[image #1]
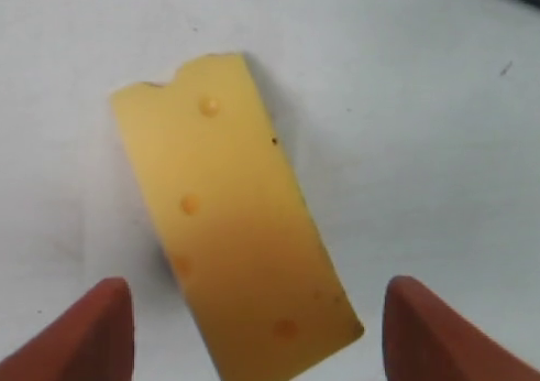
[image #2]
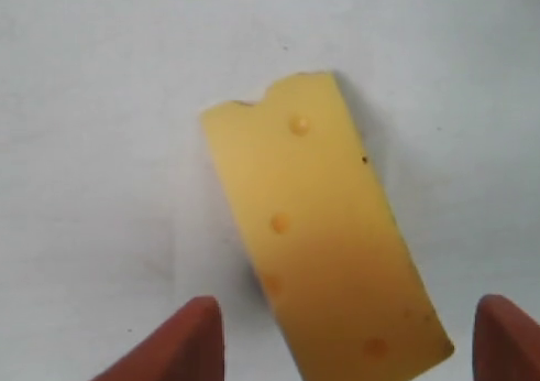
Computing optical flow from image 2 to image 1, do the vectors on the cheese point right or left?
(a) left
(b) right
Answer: (a) left
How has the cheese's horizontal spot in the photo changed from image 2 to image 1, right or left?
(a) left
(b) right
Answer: (a) left
